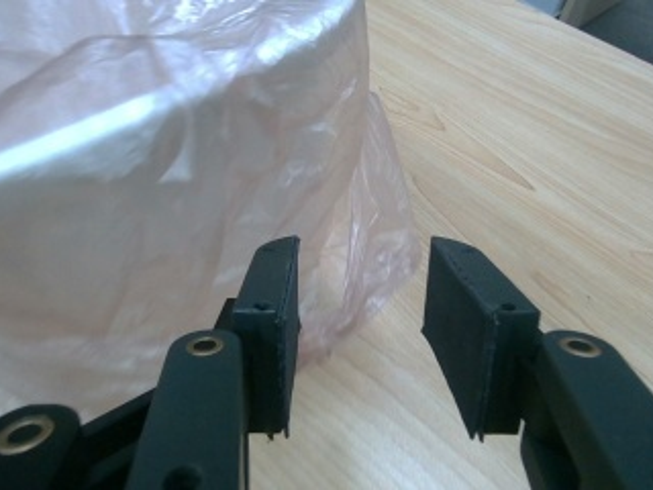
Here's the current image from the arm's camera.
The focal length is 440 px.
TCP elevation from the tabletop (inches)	4.3
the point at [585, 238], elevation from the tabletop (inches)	0.0
